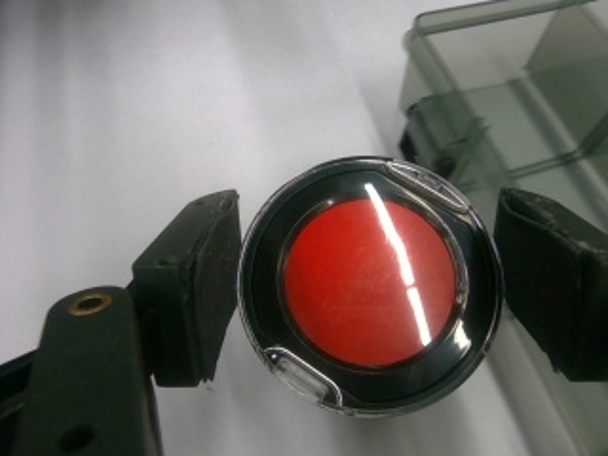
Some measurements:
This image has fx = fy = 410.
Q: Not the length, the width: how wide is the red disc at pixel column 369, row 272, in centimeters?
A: That'd be about 3.4 cm.
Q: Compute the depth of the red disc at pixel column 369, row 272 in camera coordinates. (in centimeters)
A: I'd estimate 8.5 cm.
